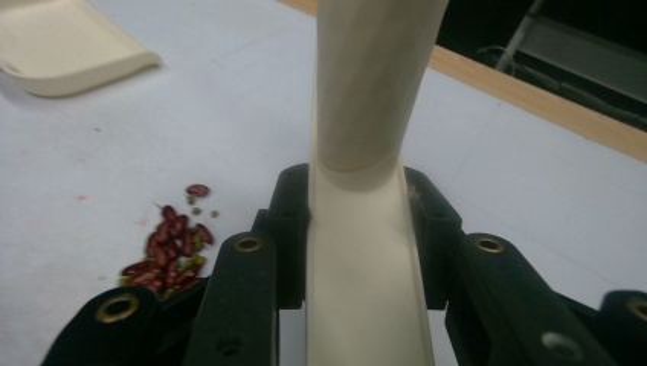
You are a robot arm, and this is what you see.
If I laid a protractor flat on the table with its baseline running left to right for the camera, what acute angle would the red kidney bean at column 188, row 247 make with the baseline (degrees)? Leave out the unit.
76

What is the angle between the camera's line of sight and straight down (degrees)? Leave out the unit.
40

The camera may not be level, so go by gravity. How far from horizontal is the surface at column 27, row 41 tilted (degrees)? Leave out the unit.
1

